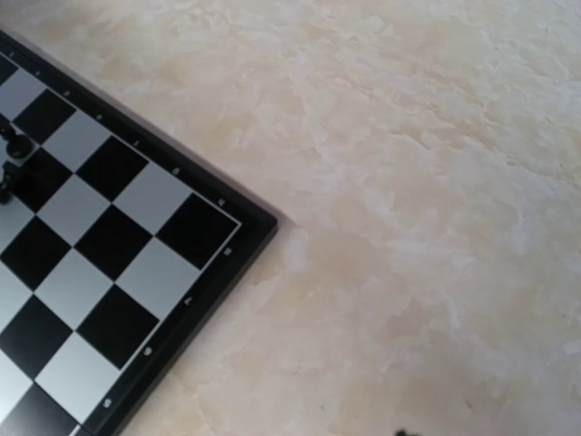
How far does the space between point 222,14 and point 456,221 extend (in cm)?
21.8

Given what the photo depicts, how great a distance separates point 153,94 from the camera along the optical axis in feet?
0.957

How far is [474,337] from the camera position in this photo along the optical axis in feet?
0.785

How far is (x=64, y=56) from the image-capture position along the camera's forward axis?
30.3 cm

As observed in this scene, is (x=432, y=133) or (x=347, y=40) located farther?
(x=347, y=40)

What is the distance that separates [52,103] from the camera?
0.267 meters

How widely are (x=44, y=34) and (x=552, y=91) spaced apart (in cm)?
38.3

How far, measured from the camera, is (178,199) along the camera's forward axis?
0.245 m

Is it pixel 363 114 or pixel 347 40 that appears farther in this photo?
pixel 347 40

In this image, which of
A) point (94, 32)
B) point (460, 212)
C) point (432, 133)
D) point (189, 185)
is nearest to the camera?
point (189, 185)

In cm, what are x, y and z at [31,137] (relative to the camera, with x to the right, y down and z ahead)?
(-15.4, -4.9, 25.6)

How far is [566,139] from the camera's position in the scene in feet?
0.967

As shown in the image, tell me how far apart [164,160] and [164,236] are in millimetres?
46

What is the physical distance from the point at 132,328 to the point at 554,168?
0.912ft

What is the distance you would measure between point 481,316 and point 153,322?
176mm

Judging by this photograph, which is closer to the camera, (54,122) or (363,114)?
(54,122)

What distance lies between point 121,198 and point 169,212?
2.9cm

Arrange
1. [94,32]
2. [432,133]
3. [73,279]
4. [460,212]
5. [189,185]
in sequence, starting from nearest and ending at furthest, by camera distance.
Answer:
[73,279] < [189,185] < [460,212] < [432,133] < [94,32]

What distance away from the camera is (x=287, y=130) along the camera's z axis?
0.934ft

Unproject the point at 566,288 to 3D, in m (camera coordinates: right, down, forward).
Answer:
(0.169, 0.042, 0.252)

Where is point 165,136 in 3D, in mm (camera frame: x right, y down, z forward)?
(-75, -50, 279)

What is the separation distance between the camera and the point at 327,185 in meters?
0.271

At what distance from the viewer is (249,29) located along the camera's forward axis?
318mm
